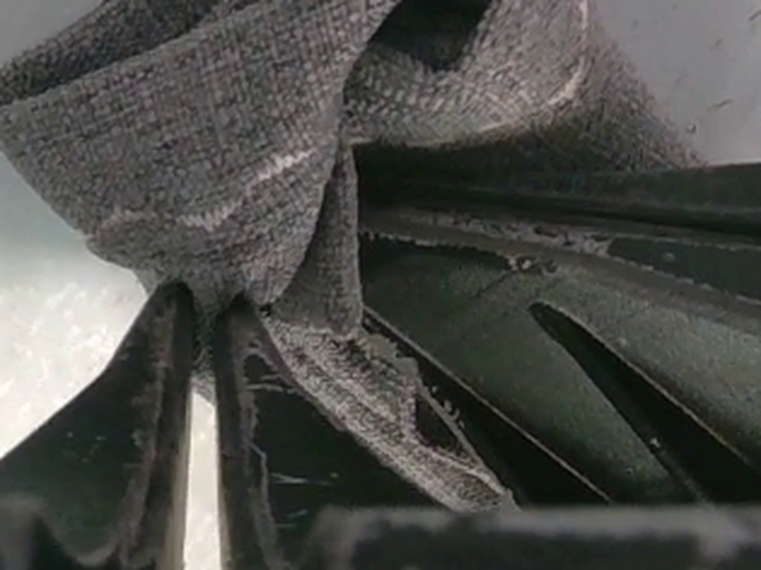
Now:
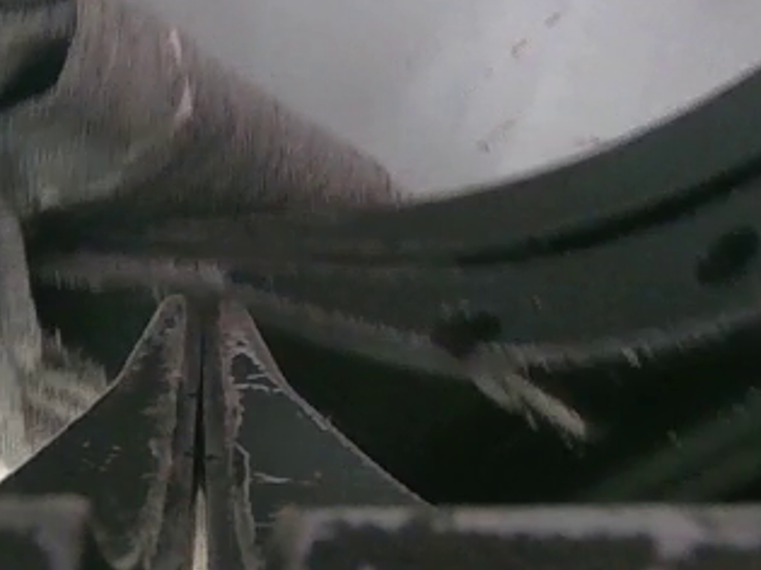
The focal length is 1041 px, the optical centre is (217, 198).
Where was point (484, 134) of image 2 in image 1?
[694, 114]
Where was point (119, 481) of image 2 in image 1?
on the gripper
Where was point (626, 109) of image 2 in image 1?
out of view
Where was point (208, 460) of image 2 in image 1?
on the gripper
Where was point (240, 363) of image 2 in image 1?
on the gripper
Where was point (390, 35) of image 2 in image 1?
out of view
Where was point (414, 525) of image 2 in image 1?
on the gripper
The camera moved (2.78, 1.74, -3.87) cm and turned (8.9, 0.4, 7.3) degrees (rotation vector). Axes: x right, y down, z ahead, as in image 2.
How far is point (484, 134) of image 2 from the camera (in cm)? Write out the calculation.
In image 1: (694, 114)
Lens distortion: small
Without the rotation = (694, 114) rotated by (-8.9, -0.4, -7.3) degrees = (679, 217)
Disparity in x = 679 - 484 = 195 px
Pixels from centre = 679 - 217 = 462 px
Depth = (focal length * move right - pixels from centre * move ahead) / disparity = (1041 * 2.78 - 462 * (-3.87)) / 195 = (2893.98 - (-1787.94)) / 195 = 4681.92 / 195 = 24.0 cm
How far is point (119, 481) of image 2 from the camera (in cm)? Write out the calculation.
In image 1: it moves with the camera, so can't triangulate
Estimated depth ≈ 8.2 cm
